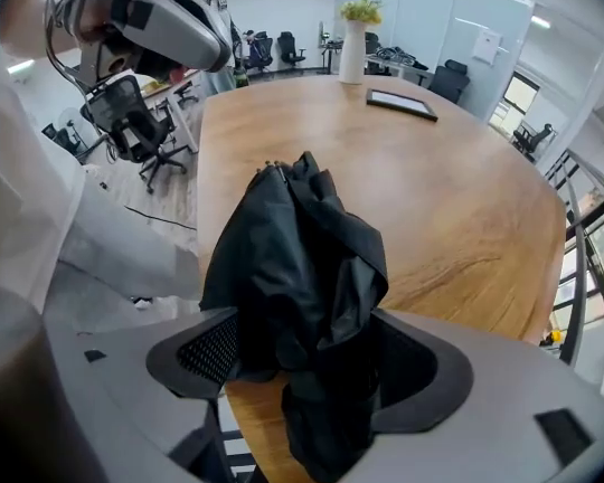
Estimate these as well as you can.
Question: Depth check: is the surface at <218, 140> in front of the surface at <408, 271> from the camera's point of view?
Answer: nope

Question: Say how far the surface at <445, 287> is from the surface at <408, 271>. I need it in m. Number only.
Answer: 0.047

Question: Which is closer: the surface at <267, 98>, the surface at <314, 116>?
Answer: surface at <314, 116>

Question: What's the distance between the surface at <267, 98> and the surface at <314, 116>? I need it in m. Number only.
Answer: 0.201

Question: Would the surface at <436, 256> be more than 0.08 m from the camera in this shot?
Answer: yep

